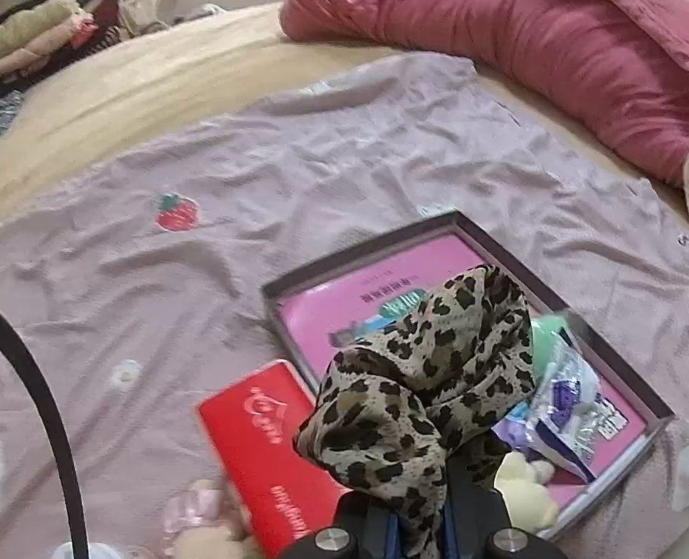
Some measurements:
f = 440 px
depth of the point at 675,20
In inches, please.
17.6
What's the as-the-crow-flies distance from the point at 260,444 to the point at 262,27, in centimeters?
136.2
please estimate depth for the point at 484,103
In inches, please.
27.9
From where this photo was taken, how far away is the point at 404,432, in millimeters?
95
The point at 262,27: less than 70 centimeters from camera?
Nope.
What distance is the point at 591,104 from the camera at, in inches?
24.3
